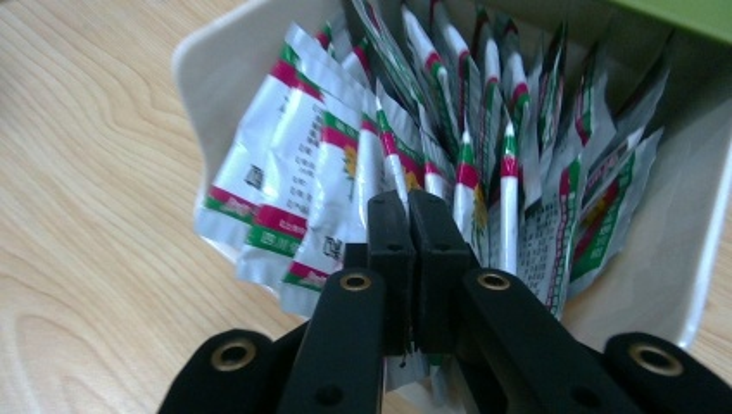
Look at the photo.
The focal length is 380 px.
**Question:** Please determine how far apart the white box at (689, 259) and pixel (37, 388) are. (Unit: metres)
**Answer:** 0.225

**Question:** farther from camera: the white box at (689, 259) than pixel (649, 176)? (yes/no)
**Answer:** No.

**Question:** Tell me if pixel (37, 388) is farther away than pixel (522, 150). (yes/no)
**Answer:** Yes.

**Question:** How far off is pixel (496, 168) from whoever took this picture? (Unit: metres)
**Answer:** 0.121

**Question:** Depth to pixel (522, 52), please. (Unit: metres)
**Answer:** 0.154

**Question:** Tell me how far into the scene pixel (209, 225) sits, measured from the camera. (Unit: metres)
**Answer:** 0.120

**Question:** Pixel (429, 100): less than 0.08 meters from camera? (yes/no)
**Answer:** No.

